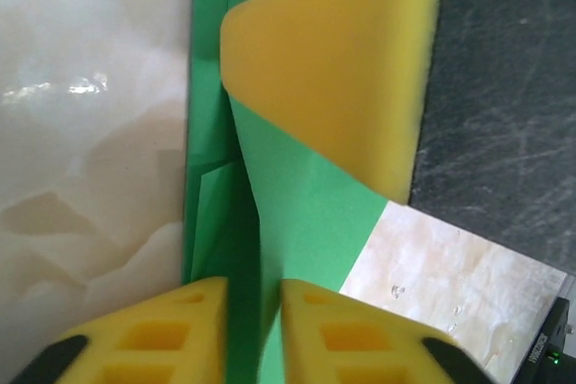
<question>Say whether the paper at (308, 211) is less than 3 in from the pincer tips. True or false?</question>
<answer>True</answer>
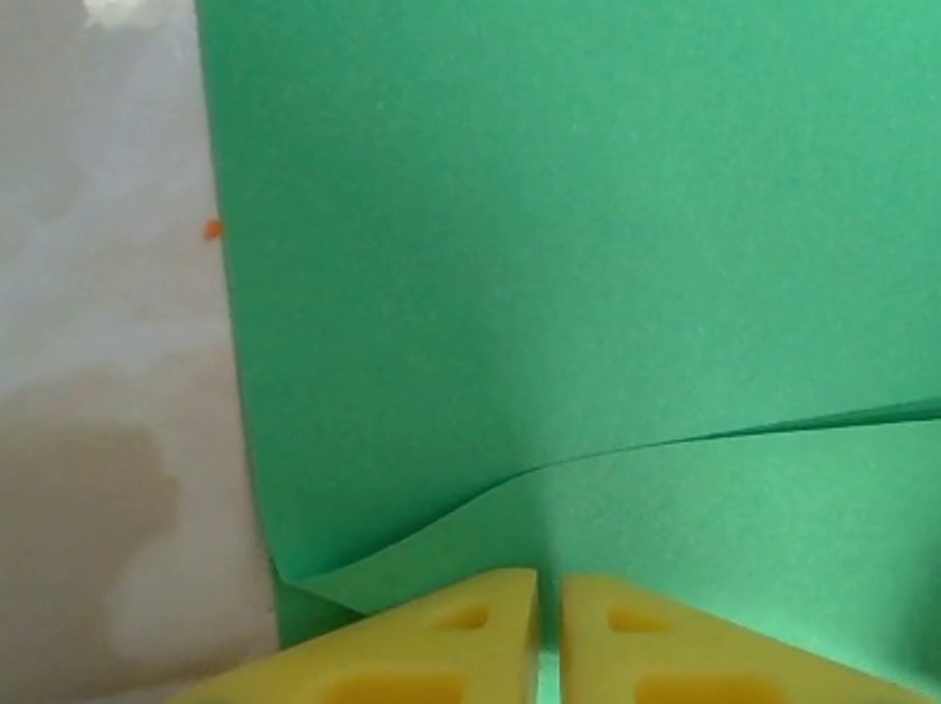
<question>Say whether the paper at (680, 132) is less than 3.6 in from the pincer tips. True or false?</question>
<answer>True</answer>
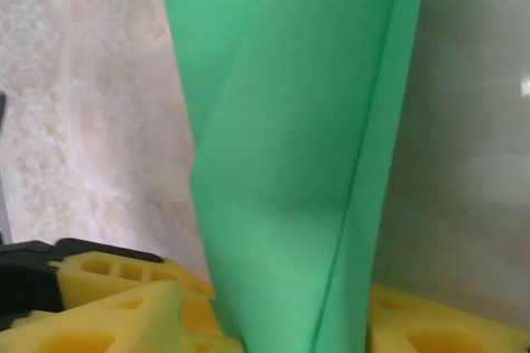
<question>Say whether the green paper at (293, 141) is less than 3 in from the pincer tips. True or false?</question>
<answer>True</answer>
